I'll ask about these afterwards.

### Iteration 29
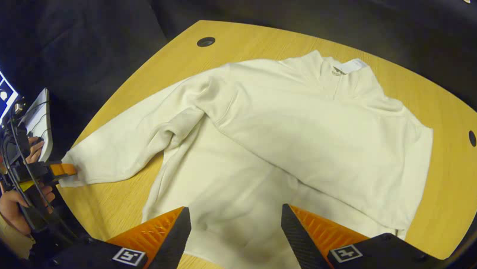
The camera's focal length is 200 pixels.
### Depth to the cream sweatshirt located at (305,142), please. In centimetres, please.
Approximately 29.2 cm.


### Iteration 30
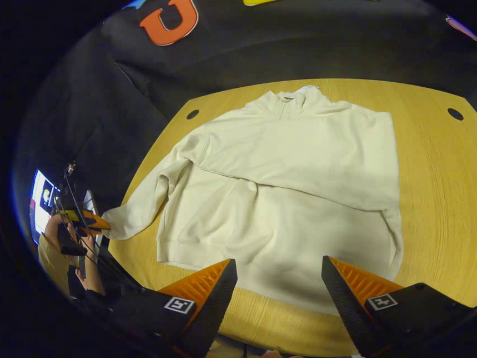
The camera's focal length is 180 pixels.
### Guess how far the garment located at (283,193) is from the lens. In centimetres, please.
The garment located at (283,193) sits about 26.6 cm away.

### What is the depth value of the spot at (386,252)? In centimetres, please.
Roughly 15.7 cm from the viewpoint.

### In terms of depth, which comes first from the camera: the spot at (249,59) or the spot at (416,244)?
Going with the spot at (416,244).

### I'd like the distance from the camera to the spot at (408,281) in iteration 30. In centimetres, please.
About 11.6 cm.

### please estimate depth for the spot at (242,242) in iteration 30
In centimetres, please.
Close to 25.5 cm.

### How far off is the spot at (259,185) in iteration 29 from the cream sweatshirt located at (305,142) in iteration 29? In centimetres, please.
About 10.6 cm.

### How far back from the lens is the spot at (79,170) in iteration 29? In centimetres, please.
Around 32.9 cm.

